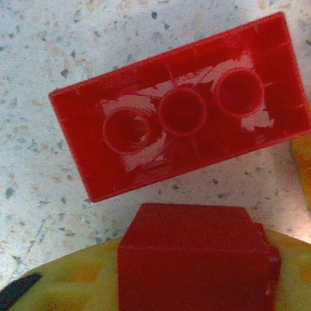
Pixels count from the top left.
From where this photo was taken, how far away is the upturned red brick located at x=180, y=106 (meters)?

0.068 meters.

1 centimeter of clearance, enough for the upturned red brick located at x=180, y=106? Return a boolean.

False

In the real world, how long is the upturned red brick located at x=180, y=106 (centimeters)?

6.3 centimeters.

